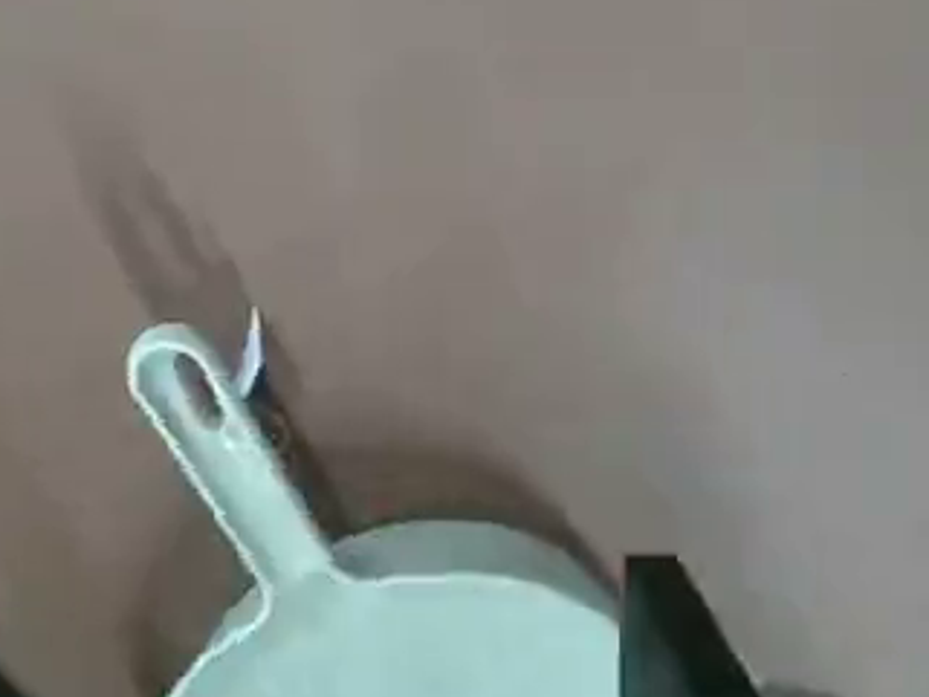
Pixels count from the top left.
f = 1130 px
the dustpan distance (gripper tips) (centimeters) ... 38.6
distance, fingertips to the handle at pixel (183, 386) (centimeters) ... 26.1
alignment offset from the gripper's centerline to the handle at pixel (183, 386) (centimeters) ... left: 6.0 and down: 4.7
